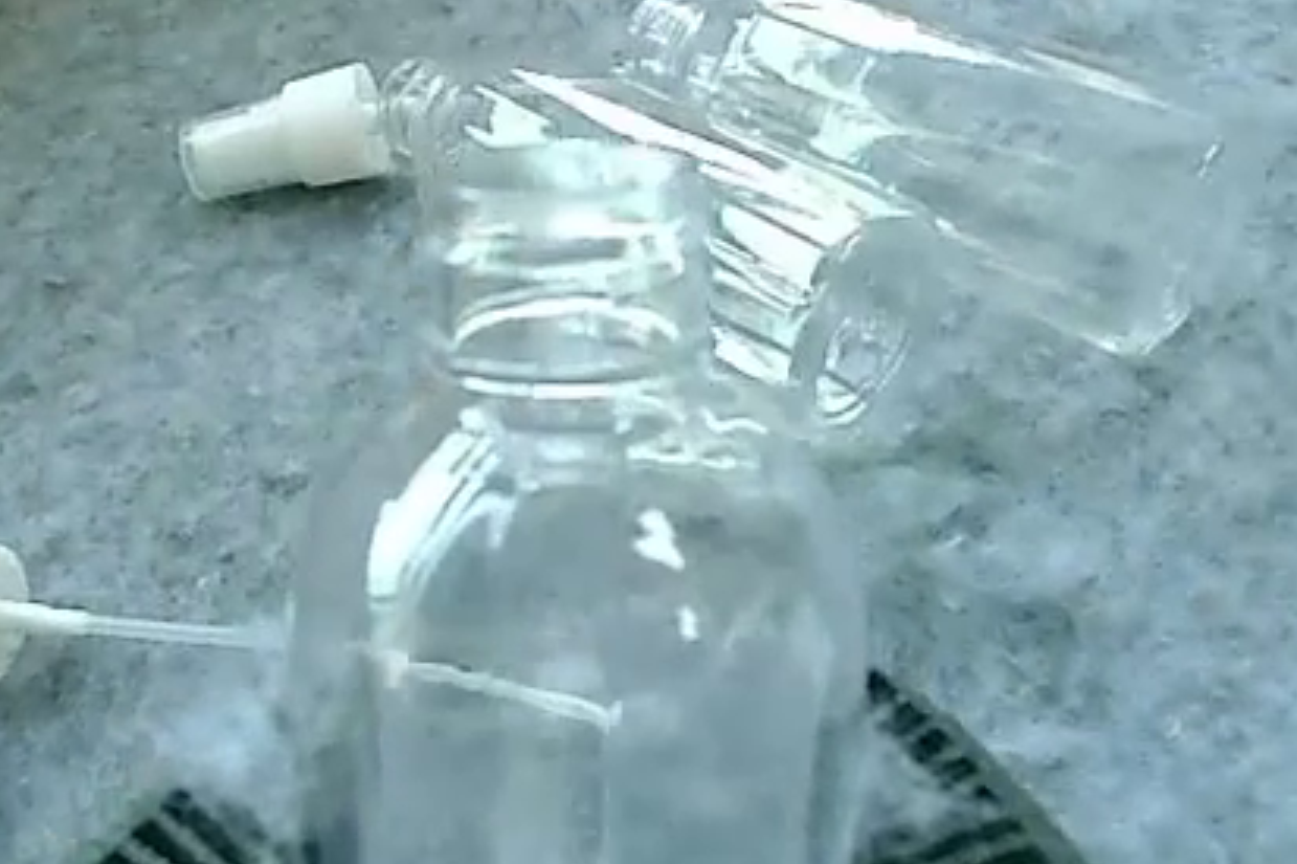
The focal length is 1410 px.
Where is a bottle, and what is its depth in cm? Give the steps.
Position in the image: (1075, 186)
Edge pixels: (640, 6), (1202, 251)
Size in pixels = sqrt((1202 - 640)**2 + (251 - 6)**2) = 613 px
Physical size ~ 11.0 cm
Depth = focal length * physical size / size in pixels = 1410 * 11.0 / 613 = 25.3 cm
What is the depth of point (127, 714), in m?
0.23
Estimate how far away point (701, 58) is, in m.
0.26
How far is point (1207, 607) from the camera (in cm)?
20.3
